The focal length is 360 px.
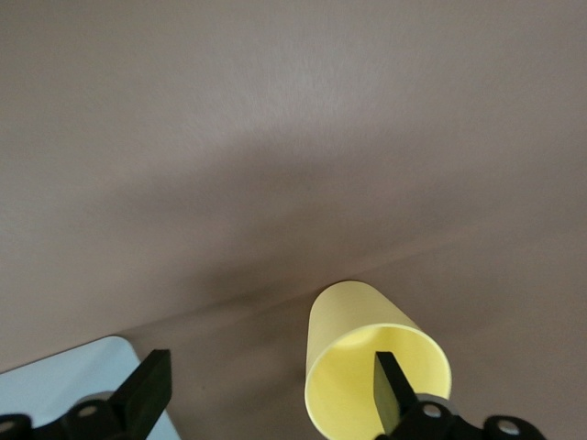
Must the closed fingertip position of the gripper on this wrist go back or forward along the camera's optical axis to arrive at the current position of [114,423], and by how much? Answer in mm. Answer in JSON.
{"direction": "back", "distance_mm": 66}

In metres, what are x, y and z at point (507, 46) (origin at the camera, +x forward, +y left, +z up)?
(0.226, -0.136, 0.114)

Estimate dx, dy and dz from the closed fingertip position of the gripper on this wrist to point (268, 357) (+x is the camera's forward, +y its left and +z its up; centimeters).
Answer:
(10.4, 1.1, -3.8)

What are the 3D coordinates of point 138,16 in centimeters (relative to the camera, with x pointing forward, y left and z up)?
(21.0, 9.4, 12.4)

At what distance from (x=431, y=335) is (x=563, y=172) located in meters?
0.151

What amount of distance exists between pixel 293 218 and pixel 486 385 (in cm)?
21.1

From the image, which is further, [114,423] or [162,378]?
[162,378]

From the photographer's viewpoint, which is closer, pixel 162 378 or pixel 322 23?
pixel 162 378

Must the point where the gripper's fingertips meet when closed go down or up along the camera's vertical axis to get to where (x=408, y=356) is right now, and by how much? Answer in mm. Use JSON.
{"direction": "down", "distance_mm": 22}

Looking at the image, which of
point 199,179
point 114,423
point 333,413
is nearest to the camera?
point 114,423

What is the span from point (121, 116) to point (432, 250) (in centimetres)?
22.8

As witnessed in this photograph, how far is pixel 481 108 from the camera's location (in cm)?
23.5

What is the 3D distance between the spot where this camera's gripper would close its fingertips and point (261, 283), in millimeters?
93

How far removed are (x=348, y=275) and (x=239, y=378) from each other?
0.116m

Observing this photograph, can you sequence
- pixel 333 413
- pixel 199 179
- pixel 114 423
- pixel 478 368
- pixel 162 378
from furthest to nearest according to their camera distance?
pixel 478 368
pixel 199 179
pixel 333 413
pixel 162 378
pixel 114 423

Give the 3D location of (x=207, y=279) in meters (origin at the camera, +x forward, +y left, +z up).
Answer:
(0.251, 0.063, -0.039)

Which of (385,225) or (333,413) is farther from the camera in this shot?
(385,225)

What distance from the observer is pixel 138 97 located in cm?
22.1

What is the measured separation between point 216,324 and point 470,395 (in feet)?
0.700

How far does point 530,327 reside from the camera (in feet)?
0.907

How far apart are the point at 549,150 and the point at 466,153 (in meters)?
0.060

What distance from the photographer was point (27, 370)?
244 millimetres

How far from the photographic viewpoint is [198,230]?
0.796 ft

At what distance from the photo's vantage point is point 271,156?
0.234 m

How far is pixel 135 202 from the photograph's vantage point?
235 mm

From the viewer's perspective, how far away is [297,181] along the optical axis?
23.9 cm

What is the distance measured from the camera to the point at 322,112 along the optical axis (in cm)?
22.9
